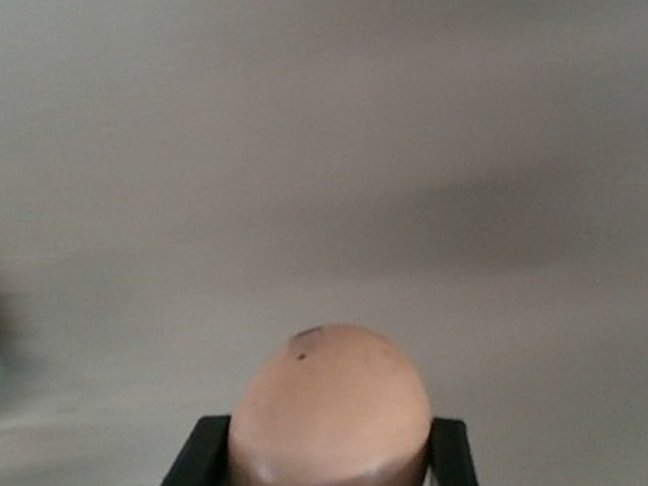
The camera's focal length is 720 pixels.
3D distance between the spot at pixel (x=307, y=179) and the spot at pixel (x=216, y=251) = 48 millimetres
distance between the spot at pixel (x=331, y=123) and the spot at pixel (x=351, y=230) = 46 millimetres
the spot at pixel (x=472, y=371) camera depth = 327 millimetres
